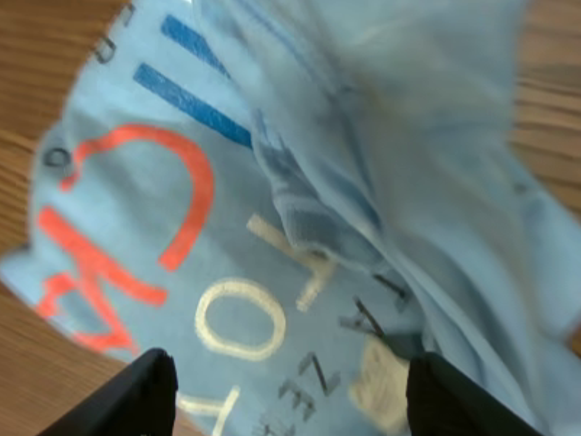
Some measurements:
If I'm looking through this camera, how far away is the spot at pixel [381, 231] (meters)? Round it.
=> 0.15 m from the camera.
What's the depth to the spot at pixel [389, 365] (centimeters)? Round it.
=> I'd estimate 17 cm.
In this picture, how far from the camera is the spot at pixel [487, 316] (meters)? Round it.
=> Looks like 0.15 m.
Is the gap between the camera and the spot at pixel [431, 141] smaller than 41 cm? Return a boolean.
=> True
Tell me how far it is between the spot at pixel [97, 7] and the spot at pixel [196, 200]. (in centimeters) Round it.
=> It's about 11 cm.
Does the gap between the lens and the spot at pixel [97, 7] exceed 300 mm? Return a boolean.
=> False
